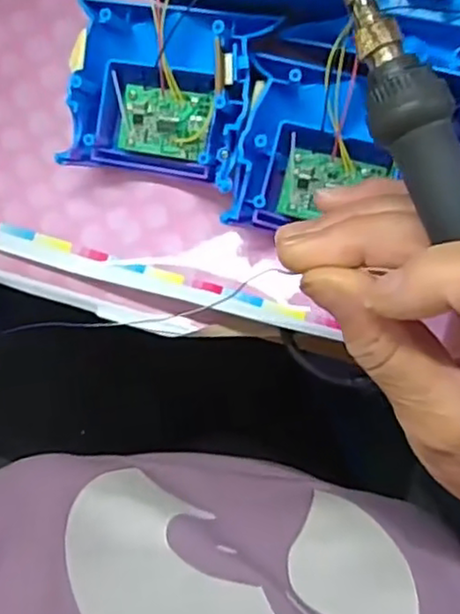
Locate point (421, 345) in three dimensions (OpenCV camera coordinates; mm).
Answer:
(56, 11, 203)

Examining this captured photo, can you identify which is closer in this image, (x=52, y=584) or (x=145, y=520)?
(x=52, y=584)

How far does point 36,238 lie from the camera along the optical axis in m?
0.333

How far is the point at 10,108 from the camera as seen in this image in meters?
0.330

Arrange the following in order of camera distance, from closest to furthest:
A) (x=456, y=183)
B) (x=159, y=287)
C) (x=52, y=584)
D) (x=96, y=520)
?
1. (x=456, y=183)
2. (x=52, y=584)
3. (x=96, y=520)
4. (x=159, y=287)

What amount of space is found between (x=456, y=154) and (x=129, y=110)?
17.0 centimetres

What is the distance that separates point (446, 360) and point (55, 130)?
220 millimetres

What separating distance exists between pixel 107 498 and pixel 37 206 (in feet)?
0.477

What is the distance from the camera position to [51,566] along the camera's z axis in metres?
0.246

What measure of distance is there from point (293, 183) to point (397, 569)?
16.9cm

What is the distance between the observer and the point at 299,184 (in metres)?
0.301

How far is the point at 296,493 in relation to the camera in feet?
1.082

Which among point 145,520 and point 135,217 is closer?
point 145,520

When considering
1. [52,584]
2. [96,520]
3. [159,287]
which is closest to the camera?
[52,584]

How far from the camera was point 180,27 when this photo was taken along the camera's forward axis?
0.981 ft

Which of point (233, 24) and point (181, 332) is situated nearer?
point (233, 24)

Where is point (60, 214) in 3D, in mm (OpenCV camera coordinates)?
(-85, -46, 329)

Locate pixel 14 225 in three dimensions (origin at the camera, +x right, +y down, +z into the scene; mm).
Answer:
(-109, -41, 333)

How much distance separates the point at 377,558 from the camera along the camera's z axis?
0.971 ft

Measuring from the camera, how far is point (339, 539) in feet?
1.005

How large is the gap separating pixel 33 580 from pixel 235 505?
0.107m

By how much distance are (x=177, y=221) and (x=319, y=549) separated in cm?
16.2

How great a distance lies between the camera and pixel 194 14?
0.975 feet
